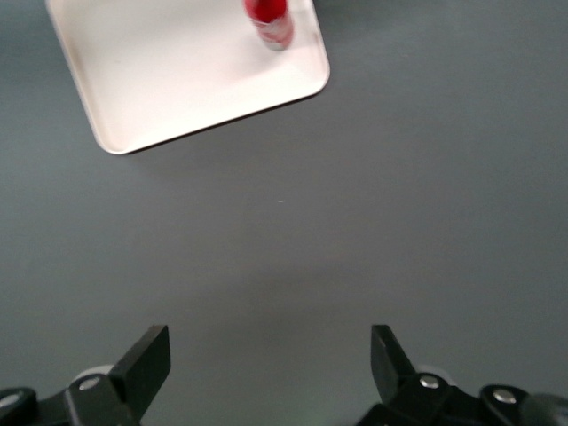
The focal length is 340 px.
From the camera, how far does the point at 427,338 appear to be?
0.57 meters

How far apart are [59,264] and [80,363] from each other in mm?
195

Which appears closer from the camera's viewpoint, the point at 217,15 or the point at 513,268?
the point at 217,15

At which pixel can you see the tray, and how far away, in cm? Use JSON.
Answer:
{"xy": [177, 80], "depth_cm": 52.3}

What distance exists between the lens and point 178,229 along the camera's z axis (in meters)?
0.57

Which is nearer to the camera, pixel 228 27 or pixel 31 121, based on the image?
pixel 228 27

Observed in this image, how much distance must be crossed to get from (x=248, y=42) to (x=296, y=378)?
0.56 meters

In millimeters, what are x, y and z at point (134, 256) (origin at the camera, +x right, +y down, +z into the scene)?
(-264, 75, 586)

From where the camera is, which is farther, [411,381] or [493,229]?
[493,229]

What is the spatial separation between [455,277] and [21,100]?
760 mm

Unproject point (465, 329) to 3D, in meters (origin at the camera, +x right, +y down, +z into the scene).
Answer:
(0.295, 0.194, 0.564)

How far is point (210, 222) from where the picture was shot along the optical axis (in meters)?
0.56

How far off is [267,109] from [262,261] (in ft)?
0.80

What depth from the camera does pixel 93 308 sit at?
61.1 cm

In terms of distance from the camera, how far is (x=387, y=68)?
0.50m

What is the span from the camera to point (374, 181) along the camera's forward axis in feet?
1.74

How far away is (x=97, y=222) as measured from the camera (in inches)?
22.81

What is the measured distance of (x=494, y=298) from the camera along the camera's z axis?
550mm
